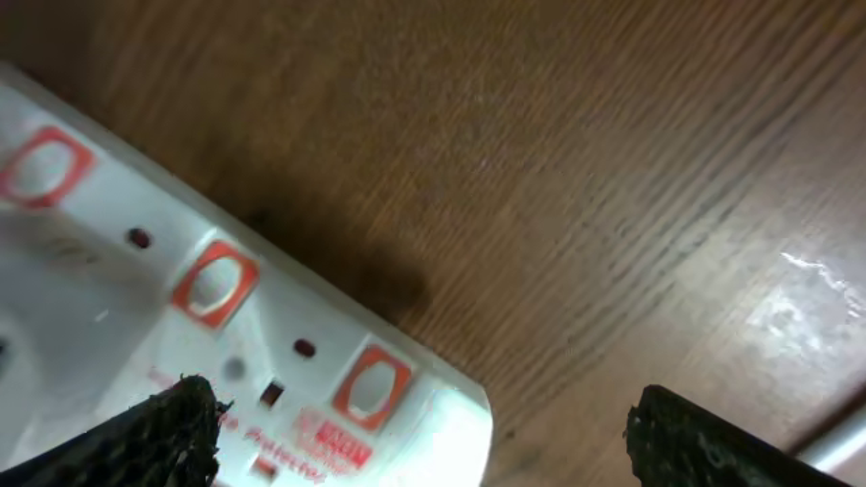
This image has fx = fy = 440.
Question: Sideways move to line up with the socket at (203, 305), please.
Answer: Left: 64 mm.

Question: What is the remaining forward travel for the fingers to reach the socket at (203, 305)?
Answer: 33 mm.

